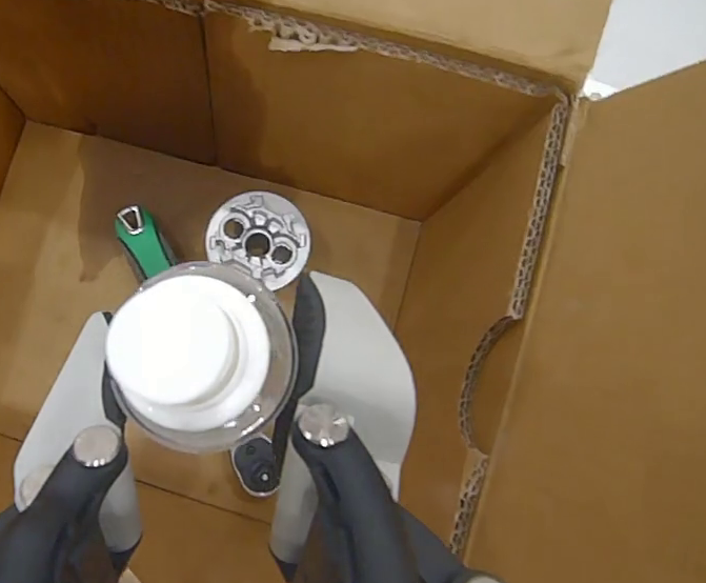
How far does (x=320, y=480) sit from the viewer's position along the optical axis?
8.6cm

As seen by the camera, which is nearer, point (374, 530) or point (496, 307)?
point (374, 530)

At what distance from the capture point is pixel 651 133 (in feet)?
0.60

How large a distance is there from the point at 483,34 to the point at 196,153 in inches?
7.51

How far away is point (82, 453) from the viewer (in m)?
0.08

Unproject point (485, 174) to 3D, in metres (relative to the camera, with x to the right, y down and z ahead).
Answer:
(0.062, -0.056, 0.271)

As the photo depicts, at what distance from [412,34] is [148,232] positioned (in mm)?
189

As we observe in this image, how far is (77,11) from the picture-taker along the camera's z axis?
0.657ft

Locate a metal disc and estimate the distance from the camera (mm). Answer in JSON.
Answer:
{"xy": [258, 240], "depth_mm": 295}

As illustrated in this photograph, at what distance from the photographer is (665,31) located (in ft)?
4.04

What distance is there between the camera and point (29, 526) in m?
0.07

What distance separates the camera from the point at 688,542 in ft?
0.43

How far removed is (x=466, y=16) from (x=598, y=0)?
49 millimetres

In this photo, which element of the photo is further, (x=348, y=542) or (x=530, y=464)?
(x=530, y=464)

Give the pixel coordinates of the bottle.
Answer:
[197,353]

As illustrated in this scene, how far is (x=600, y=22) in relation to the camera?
0.21 m

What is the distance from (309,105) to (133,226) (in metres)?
0.14

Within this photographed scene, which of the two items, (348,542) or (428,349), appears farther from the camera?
(428,349)

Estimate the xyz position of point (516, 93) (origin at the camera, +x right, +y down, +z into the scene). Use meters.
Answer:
(0.060, -0.075, 0.212)
